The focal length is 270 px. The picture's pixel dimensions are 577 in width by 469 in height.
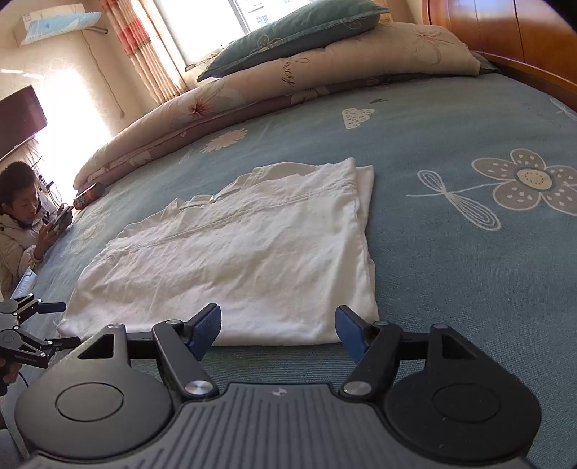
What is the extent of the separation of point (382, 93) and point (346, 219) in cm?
52.0

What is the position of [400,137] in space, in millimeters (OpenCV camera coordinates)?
(185, -167, 356)

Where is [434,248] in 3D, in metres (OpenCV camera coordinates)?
(0.129, 0.000, 0.198)

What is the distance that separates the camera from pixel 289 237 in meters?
0.268

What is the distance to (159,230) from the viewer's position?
1.380 ft

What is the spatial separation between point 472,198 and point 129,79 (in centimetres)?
310.3

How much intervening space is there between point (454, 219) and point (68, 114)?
8.604 ft

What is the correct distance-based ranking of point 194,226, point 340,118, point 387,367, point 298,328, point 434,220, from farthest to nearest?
point 340,118
point 194,226
point 434,220
point 298,328
point 387,367

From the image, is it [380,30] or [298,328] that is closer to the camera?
[298,328]

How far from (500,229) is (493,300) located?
3.10 inches

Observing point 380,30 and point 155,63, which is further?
point 155,63

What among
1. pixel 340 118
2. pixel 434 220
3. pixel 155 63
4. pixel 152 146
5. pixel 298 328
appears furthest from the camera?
pixel 155 63

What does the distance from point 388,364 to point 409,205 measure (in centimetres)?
22.1

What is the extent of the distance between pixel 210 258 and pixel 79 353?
0.751 feet

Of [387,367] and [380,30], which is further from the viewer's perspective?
[380,30]

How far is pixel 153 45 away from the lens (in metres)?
1.794

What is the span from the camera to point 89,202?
3.259ft

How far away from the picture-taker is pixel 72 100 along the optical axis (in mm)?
1563

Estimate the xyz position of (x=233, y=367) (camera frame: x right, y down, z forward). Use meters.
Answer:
(-0.035, 0.091, 0.190)

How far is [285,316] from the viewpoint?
0.638ft

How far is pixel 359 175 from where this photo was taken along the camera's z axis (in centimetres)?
31.1

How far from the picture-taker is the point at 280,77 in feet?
2.232

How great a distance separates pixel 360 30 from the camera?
0.589 metres
